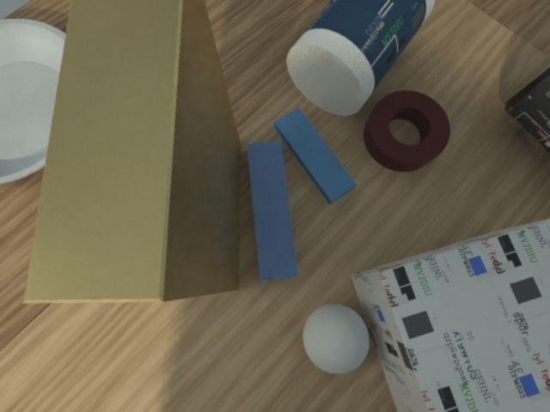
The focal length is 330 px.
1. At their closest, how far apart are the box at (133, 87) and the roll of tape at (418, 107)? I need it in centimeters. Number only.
10.2
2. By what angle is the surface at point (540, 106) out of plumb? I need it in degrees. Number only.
10
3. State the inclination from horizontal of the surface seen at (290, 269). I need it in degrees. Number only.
0
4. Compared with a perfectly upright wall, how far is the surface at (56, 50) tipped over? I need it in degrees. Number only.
56
